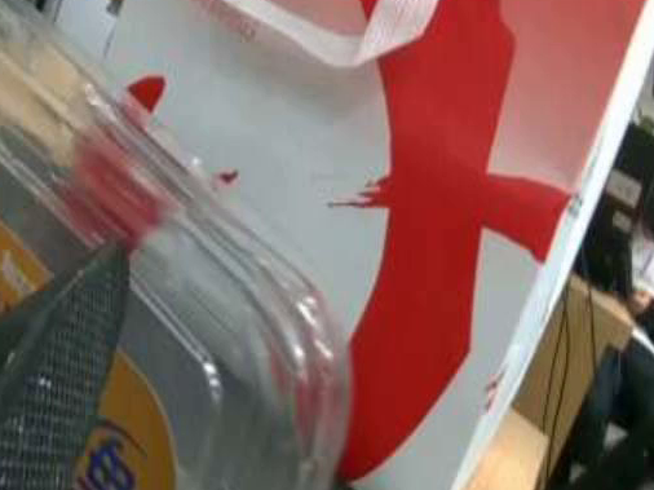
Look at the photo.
1. If I'm looking through this camera, how far away is the surface at (597, 88)? A rough figure will do. Say it as you would aloud.
Twenty-eight centimetres.
2. what depth is the surface at (217, 43) at
A rough figure will do. Say it as you would aloud.
Thirty-five centimetres.
3. What's the camera's distance to the surface at (486, 274)? A rough figure will do. Say it as you would aloud.
Thirty-one centimetres.
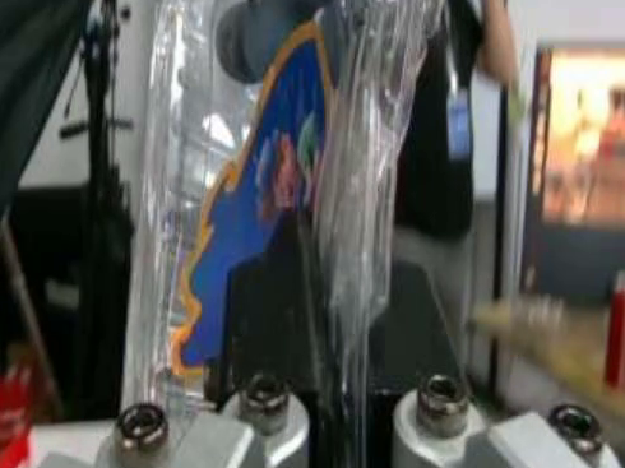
4. If I'm looking through this camera, how far away is the container at (300, 121)? A rough figure will do. Say it as you would aloud.
Fourteen centimetres.
5. what depth is the surface at (259, 295) at
A rough figure will do. Say it as you would aloud.
Eleven centimetres.
6. What's the camera's distance to the surface at (250, 195)? A rough figure will do. Say it as you would aloud.
Fifteen centimetres.
